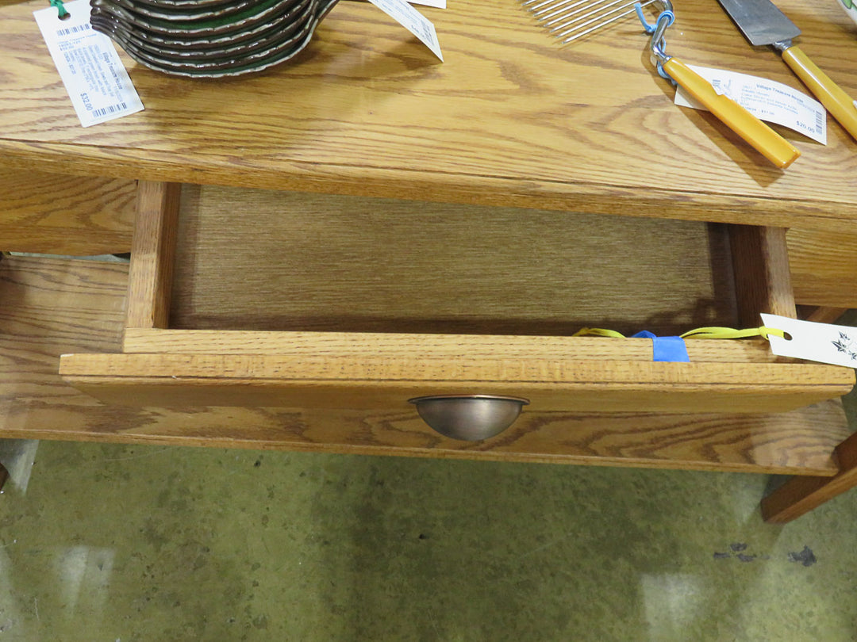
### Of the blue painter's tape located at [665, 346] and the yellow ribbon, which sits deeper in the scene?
yellow ribbon

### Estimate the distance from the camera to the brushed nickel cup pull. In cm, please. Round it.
65

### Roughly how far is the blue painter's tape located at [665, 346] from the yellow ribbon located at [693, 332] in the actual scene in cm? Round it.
11

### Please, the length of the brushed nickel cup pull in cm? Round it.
8

